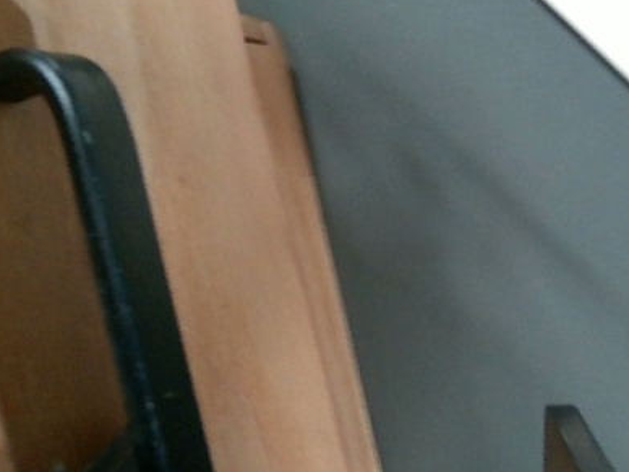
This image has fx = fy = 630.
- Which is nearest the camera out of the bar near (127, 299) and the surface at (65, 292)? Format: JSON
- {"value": "bar near (127, 299)"}
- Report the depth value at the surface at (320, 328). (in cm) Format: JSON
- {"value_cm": 39.0}
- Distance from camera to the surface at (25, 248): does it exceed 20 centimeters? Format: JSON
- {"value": false}
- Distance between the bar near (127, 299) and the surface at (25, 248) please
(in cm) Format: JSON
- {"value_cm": 4.0}
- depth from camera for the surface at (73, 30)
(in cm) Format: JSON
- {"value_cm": 16.8}
